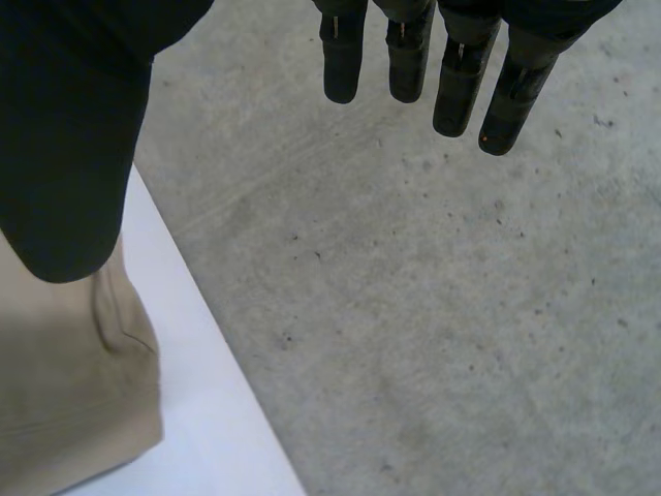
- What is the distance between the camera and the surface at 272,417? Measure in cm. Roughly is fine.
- 53 centimetres
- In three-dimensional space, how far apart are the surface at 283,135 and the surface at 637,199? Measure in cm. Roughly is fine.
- 46 centimetres
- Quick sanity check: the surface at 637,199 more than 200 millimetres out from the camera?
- yes
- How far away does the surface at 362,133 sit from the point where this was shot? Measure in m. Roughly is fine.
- 0.56 metres
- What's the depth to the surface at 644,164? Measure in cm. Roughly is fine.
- 50 centimetres
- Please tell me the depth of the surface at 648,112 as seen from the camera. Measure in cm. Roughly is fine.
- 51 centimetres
